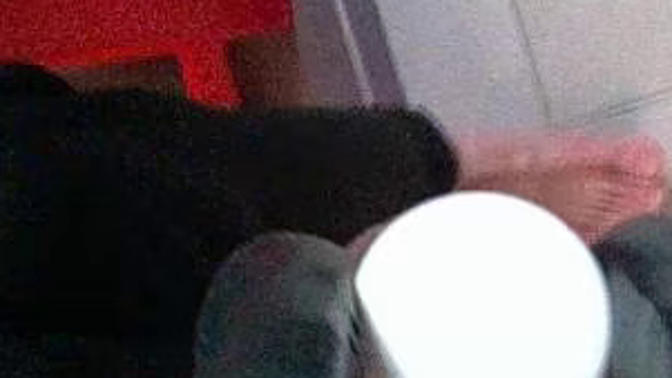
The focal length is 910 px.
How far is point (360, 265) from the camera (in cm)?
9.1
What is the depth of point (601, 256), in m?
0.095
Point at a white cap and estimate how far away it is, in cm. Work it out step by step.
Location: (483, 303)
Endpoints: (367, 341), (607, 318)
Span in the image = √((607 − 367)² + (341 − 318)²) = 241 px
Physical span ≈ 2.3 cm
Distance from the camera = focal length × physical span / span in the image = 910 × 2.3 / 241 = 8.7 cm
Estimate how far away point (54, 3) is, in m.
0.523
